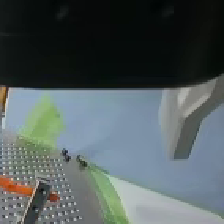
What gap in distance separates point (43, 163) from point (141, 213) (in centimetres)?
16.5

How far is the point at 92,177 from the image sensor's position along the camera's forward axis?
77.4cm

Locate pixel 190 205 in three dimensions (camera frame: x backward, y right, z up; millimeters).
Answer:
(-897, 141, -171)

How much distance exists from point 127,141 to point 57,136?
186 mm

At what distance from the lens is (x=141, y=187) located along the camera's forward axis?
934mm

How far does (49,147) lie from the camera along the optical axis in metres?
0.82

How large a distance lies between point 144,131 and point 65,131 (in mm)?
202

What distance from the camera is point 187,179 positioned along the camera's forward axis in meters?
1.02

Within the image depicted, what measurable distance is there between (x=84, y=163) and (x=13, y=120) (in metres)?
0.14

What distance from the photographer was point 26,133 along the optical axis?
821 mm

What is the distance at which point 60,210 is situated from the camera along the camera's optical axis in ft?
1.92

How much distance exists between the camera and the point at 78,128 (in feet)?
3.01

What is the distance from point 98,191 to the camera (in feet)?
2.36

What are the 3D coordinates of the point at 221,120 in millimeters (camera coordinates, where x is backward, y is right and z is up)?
(-1290, 280, -23)

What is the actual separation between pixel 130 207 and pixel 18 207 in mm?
229

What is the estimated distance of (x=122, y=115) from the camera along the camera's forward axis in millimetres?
1003

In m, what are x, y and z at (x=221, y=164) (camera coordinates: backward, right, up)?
(-1.113, 0.242, -0.119)
